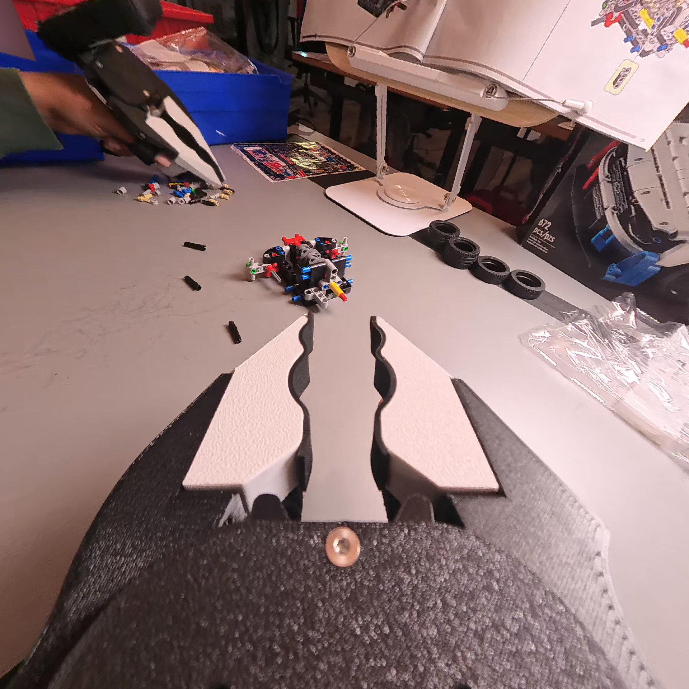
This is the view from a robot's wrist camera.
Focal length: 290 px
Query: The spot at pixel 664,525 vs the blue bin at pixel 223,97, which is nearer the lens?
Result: the spot at pixel 664,525
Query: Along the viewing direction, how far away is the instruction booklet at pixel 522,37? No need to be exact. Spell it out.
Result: twenty-seven centimetres
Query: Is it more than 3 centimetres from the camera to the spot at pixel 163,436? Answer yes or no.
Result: yes
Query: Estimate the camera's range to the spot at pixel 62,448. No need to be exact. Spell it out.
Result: eighteen centimetres
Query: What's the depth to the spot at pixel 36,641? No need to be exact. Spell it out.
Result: thirteen centimetres
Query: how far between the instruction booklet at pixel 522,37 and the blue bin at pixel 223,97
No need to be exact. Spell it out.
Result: forty-five centimetres
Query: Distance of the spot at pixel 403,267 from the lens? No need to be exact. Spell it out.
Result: thirty-six centimetres
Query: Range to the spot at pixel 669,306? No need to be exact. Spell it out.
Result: thirty-three centimetres
